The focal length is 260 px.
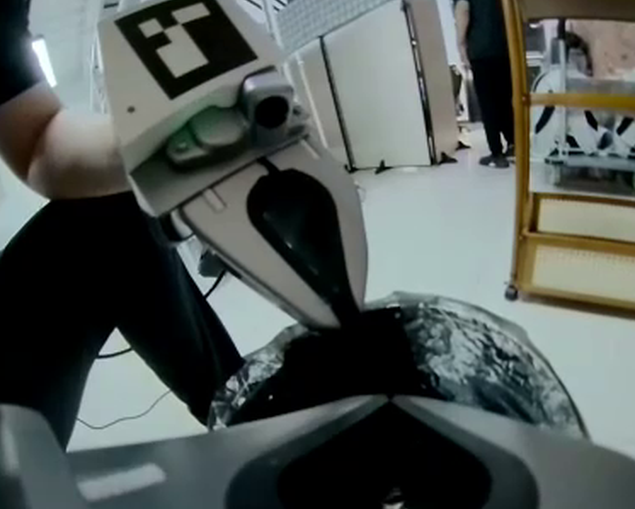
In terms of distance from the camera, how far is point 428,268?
0.76 m

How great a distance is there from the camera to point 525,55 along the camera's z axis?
0.948ft

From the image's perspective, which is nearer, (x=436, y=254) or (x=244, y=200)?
(x=244, y=200)

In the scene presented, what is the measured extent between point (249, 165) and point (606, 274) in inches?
24.64

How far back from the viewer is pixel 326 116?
2482 millimetres

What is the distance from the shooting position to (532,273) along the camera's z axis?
430 millimetres

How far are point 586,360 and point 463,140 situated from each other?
2936 millimetres

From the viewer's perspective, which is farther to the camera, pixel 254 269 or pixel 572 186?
pixel 572 186

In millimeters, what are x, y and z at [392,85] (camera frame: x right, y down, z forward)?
(524, -1357, 1805)

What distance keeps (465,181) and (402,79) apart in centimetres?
99.4

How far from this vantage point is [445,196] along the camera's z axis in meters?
1.25

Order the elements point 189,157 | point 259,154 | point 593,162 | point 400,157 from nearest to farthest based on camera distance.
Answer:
1. point 189,157
2. point 259,154
3. point 593,162
4. point 400,157

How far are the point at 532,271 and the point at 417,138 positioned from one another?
1778mm

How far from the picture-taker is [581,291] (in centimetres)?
35.7

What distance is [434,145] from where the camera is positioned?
184.4 centimetres

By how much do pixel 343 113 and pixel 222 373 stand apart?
2.49m

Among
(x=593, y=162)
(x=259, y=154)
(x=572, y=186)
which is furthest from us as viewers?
(x=572, y=186)

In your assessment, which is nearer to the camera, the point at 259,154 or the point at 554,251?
the point at 259,154

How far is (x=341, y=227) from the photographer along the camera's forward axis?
140 millimetres

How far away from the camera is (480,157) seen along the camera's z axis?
183.1cm

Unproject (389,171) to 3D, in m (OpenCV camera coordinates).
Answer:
(0.607, -0.751, 2.174)

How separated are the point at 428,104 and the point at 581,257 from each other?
1809mm

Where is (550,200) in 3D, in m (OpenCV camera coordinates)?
(0.645, -0.172, 0.531)
